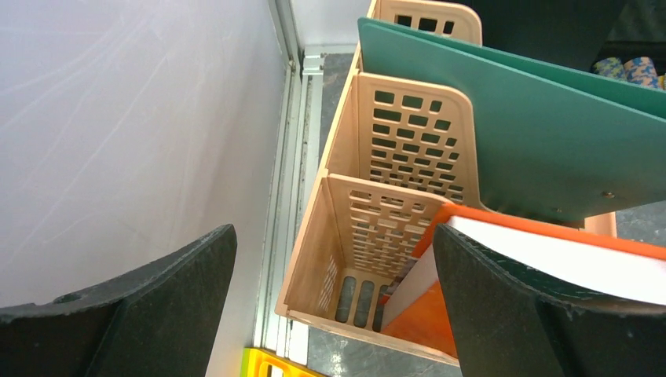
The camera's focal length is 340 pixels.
Prompt: Cropping away the lower part of the picture bit by bit, which of the teal folder at [569, 125] or the orange Good Morning book at [579, 245] is the last to remain?
Response: The teal folder.

Prompt: Would cropping away the left half of the photo leave the orange Good Morning book at [579, 245] in it?
Response: Yes.

